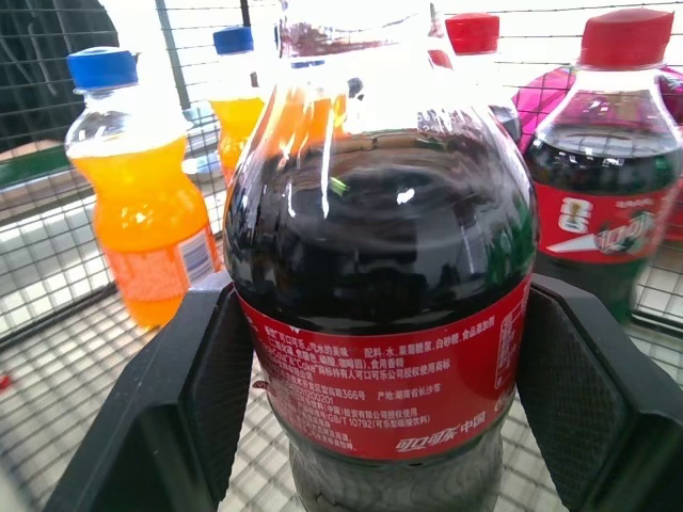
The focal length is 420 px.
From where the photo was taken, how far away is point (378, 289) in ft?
0.19

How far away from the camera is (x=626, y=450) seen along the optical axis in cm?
5.8

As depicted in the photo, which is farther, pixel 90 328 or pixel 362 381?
pixel 90 328

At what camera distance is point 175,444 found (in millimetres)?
60

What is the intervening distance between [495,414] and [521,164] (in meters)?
0.04

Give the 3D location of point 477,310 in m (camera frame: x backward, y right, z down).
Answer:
(-0.062, 0.021, 0.008)

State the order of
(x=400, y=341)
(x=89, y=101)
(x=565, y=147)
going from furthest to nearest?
1. (x=89, y=101)
2. (x=565, y=147)
3. (x=400, y=341)

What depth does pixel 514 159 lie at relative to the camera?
0.07 meters

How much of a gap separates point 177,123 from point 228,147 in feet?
0.24

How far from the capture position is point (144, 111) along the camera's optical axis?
0.724ft

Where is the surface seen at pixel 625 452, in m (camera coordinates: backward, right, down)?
(-0.059, 0.041, 0.028)

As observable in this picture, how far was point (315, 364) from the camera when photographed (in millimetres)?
65

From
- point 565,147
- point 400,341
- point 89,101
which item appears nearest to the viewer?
point 400,341

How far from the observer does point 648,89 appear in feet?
0.56

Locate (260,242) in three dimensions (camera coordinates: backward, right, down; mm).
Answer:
(-65, -12, -2)

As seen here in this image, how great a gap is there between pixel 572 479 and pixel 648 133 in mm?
158

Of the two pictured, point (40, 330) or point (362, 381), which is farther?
point (40, 330)

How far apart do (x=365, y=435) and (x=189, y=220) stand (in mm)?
199

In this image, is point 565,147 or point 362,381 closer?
point 362,381

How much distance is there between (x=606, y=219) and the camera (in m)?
0.18

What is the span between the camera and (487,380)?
7.0 centimetres

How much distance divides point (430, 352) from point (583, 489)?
3.3cm

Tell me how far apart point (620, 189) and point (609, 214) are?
1.1cm
